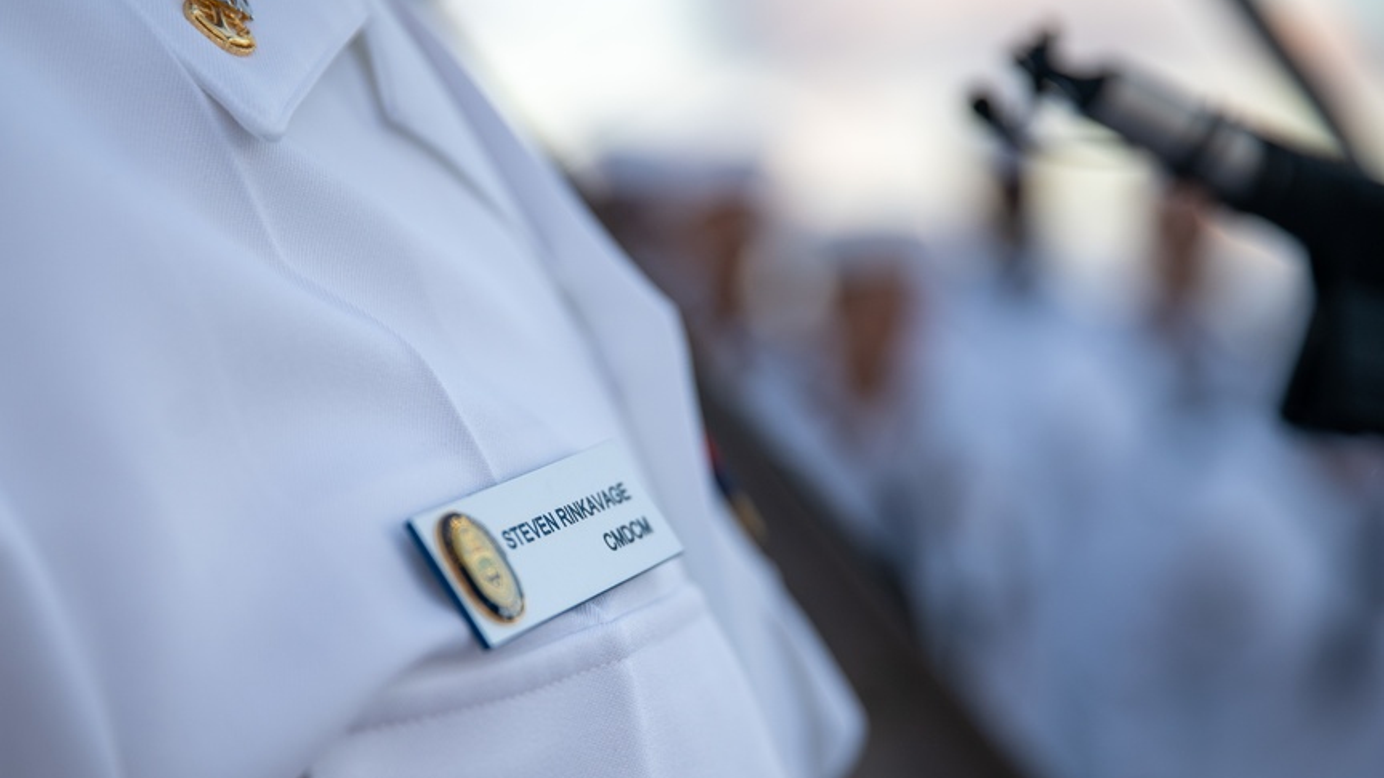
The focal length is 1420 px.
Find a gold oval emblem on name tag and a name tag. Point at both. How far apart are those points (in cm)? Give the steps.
Gold oval emblem on name tag: pixel (481, 567), depth ~ 29.5 cm
Name tag: pixel (547, 541), depth ~ 31.2 cm
Gap in the image plane ~ 1.4 cm
Depth gap = 31.2 - 29.5 = 1.7 cm
Straight-line distance = sqrt(gap in the image plane**2 + depth gap**2) = sqrt(1.4**2 + 1.7**2) = 2.2 cm
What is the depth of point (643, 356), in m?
0.453
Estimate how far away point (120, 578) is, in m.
0.259
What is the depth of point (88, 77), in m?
0.289
